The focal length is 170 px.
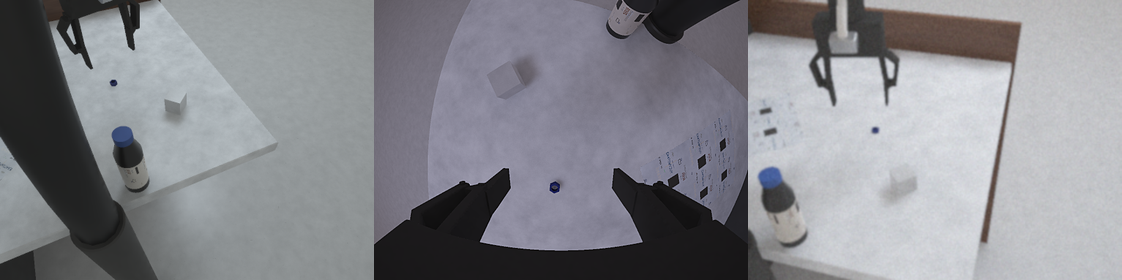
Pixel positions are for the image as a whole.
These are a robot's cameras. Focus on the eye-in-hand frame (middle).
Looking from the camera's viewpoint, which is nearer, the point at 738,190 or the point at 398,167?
the point at 738,190

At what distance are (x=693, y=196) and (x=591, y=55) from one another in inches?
14.29

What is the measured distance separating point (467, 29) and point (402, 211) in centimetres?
241.1

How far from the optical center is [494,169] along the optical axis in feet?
0.86

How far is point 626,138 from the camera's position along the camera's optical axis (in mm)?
254

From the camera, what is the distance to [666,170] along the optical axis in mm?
262

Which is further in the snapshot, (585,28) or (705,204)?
(705,204)

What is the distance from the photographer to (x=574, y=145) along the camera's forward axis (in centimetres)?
25.5

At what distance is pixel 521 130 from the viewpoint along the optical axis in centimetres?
25.2

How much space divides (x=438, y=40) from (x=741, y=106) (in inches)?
75.79

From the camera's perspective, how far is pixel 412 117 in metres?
1.10

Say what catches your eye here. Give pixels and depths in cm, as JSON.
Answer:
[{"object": "bottle", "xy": [629, 16], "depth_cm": 16.1}, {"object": "nut", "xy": [553, 189], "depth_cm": 26.2}, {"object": "block", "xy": [506, 80], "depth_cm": 20.4}]

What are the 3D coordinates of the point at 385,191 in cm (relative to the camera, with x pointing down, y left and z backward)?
(69.5, 238.6, -123.9)

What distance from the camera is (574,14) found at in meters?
0.22

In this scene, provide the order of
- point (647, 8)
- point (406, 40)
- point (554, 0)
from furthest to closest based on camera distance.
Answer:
1. point (406, 40)
2. point (554, 0)
3. point (647, 8)

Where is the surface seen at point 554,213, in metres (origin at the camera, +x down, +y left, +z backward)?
(0.131, 0.011, -0.273)

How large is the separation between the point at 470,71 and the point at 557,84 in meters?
0.15

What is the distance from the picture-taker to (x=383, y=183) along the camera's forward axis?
1221 mm
